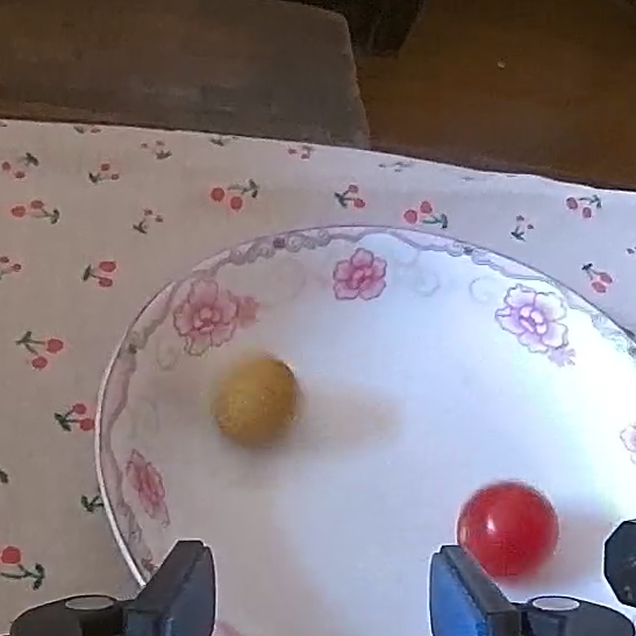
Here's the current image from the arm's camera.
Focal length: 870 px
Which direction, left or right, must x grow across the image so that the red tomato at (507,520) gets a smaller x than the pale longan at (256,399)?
left
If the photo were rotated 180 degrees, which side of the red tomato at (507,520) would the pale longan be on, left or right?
right
